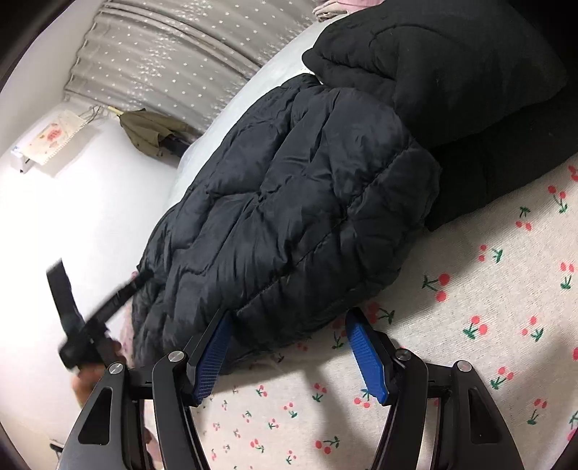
Q: Tell me which of the spot at (292, 402) and the cherry-print sheet @ (469, 325) sits nearer to the lens.
a: the spot at (292, 402)
b: the cherry-print sheet @ (469, 325)
A: b
Q: Tell me which of the spot at (106, 262) and the spot at (345, 394) sits nearer to the lens.
a: the spot at (345, 394)
b: the spot at (106, 262)
A: a
Q: How far is the spot at (207, 414) from where the picture was taken?
a: 17.7 in
b: 12.4 in
c: 8.6 in
A: b
Q: Out of the spot at (303, 427) and the spot at (134, 163), which one is the farther away?
a: the spot at (134, 163)
b: the spot at (303, 427)
A: a
Q: Guess how far the spot at (339, 367) is from the lens.
a: 12.5 in
b: 21.0 in
c: 7.4 in
d: 35.4 in
A: c
Q: distance the spot at (106, 262) and the cherry-print sheet @ (469, 325)
a: 76.2 in
b: 41.0 in
c: 11.9 in
d: 22.1 in
A: a
